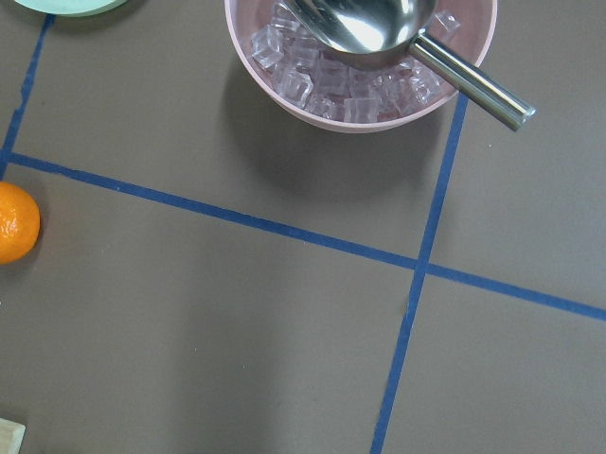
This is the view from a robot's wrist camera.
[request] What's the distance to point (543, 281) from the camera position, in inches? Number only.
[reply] 15.6
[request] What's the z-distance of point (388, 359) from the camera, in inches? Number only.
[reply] 15.4
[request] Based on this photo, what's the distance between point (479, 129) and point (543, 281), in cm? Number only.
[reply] 15.1
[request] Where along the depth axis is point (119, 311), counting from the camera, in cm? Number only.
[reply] 39.5
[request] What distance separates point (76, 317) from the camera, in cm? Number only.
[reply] 39.5
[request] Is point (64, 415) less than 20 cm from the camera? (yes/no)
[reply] no
